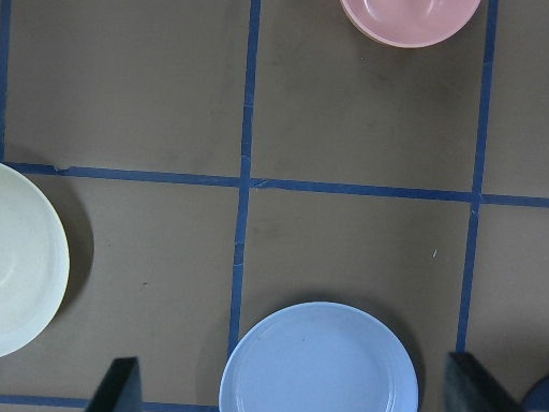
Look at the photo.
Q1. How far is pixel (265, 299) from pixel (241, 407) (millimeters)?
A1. 113 mm

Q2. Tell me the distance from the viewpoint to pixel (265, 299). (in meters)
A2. 0.521 m

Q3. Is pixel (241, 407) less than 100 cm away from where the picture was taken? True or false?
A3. True

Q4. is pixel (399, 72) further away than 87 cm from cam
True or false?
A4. False

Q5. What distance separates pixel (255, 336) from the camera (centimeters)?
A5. 51.0 cm

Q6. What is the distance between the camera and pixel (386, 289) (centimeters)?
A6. 53.0 cm

